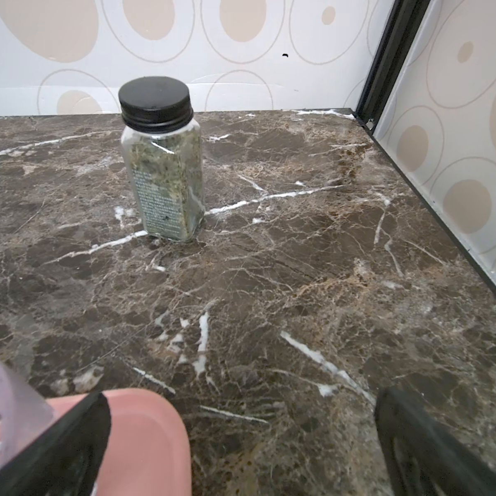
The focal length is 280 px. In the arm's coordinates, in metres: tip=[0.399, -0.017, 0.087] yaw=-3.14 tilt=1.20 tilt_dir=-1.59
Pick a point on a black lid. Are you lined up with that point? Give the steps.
Black lid: pixel (153, 98)
Where the gripper would land if lowered vertically: (233, 444)
Gap right in the picture ≈ -0.052 m
Gap up in the picture ≈ 0.142 m
Picture right, in the arm's axes = (cos(yaw), sin(yaw)) = (cos(-3.14), sin(-3.14)) = (-1.000, -0.002)
Picture up, in the arm's axes = (-sin(yaw), cos(yaw)) = (0.002, -1.000)
Move = gap right × picture right + gap up × picture up = -0.052 × (-1.000, -0.002) + 0.142 × (0.002, -1.000) = (0.052, -0.142) m
Target = tip + move = (0.399, -0.017) + (0.052, -0.142) = (0.451, -0.159) m
Distance to move = √(0.052² + (-0.142)²) = 0.151 m
Lined up (within 0.02 m)? 0.151 ≥ 0.02, so no
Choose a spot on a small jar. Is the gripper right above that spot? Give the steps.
Small jar: pixel (162, 138)
Where the gripper would land if lowered vertically: (233, 444)
Gap right in the picture ≈ -0.048 m
Gap up in the picture ≈ 0.131 m
Picture right, in the arm's axes = (cos(yaw), sin(yaw)) = (cos(-3.14), sin(-3.14)) = (-1.000, -0.002)
Picture up, in the arm's axes = (-sin(yaw), cos(yaw)) = (0.002, -1.000)
Move = gap right × picture right + gap up × picture up = -0.048 × (-1.000, -0.002) + 0.131 × (0.002, -1.000) = (0.048, -0.131) m
Target = tip + move = (0.399, -0.017) + (0.048, -0.131) = (0.447, -0.148) m
Distance to move = √(0.048² + (-0.131)²) = 0.140 m
Lined up (within 0.02 m)? 0.140 ≥ 0.02, so no
